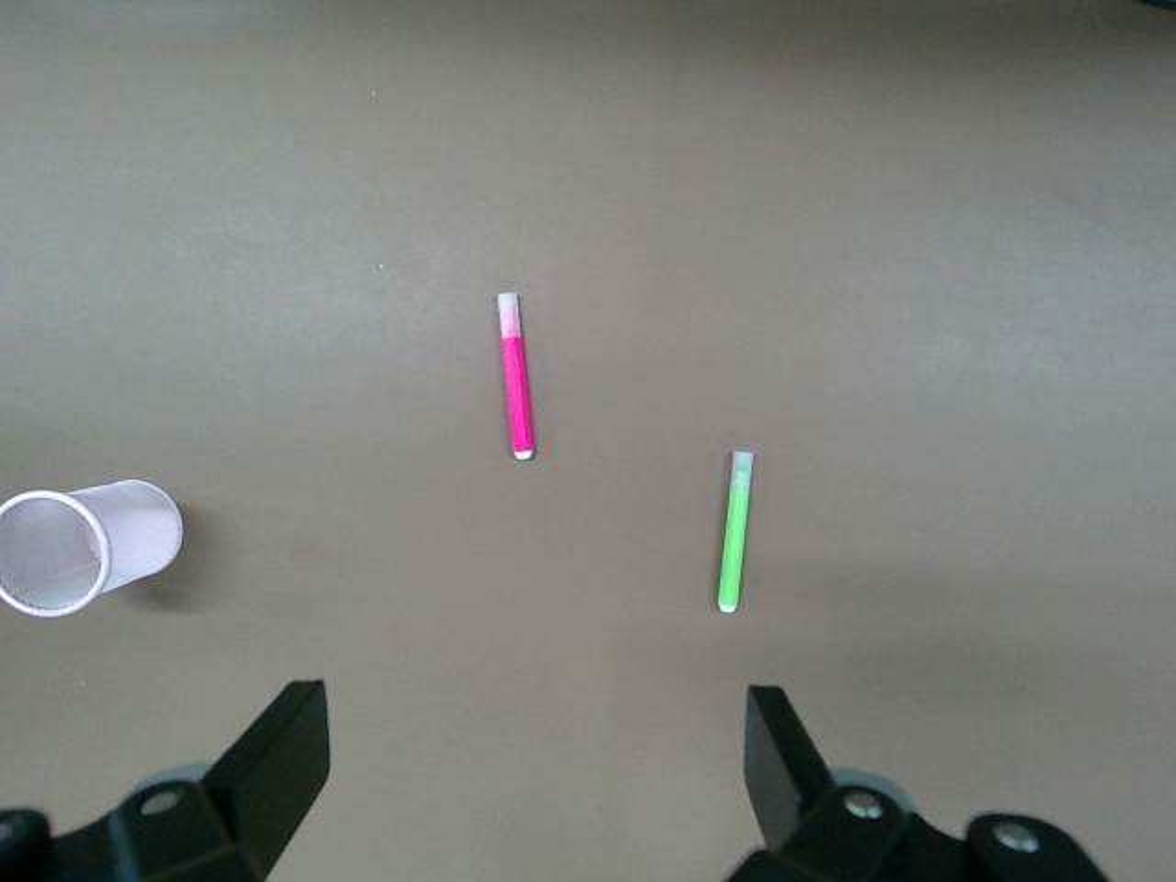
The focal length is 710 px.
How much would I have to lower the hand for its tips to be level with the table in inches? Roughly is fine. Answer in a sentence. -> The drop is 17 inches.
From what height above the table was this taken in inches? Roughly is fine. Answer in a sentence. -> It's 23 inches up.
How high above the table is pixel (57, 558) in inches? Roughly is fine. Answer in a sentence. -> Its height is 2 inches.
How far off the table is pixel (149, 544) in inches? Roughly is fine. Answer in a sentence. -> Its height is 2 inches.
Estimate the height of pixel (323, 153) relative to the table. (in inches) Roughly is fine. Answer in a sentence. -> Its height is 0 inches.
